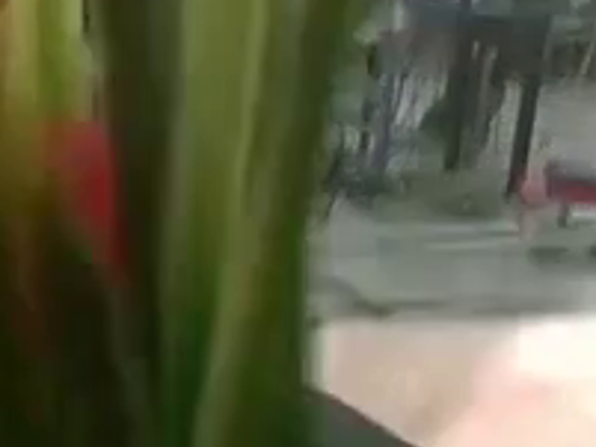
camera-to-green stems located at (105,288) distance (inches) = 3.1
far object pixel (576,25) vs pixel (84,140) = pixel (576,25)
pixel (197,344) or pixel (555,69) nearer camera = pixel (197,344)
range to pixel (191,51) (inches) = 3.0
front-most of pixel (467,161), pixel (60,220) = pixel (60,220)
